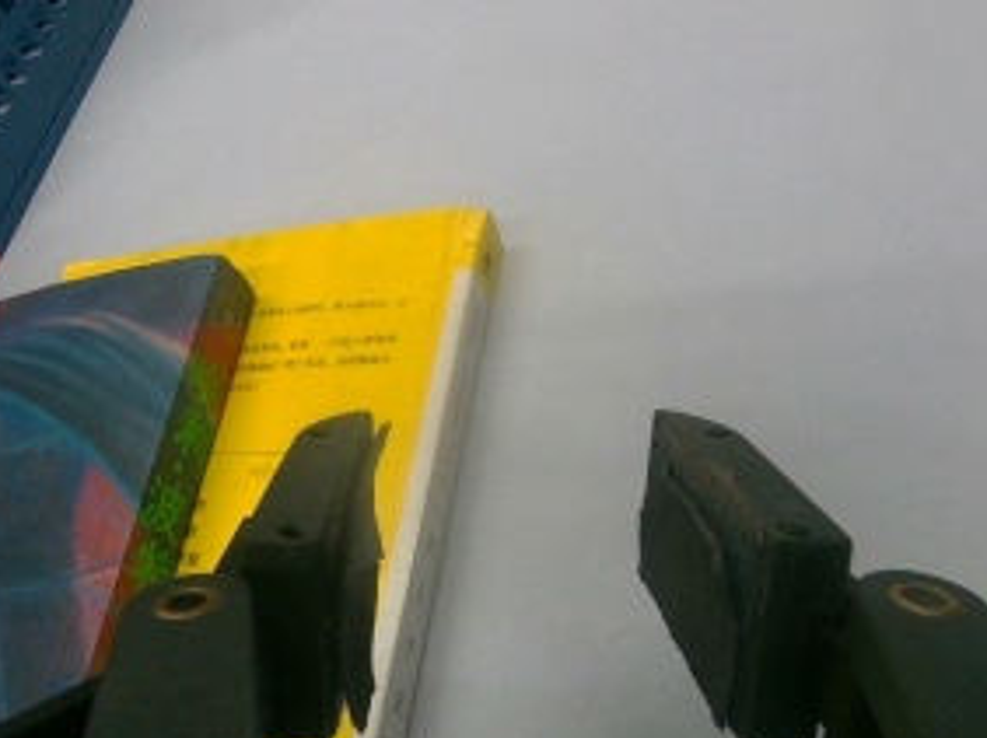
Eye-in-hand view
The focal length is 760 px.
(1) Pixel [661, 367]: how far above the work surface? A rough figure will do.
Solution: It's 0 centimeters up.
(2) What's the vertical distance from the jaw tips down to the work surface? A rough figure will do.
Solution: I'd estimate 5 centimeters.
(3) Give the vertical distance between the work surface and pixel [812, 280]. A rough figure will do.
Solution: It's 0 centimeters up.
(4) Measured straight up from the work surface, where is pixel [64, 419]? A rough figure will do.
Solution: Its height is 3 centimeters.
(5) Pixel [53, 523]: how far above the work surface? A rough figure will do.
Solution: Its height is 3 centimeters.
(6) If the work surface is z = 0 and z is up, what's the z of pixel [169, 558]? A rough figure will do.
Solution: It's 2 centimeters up.
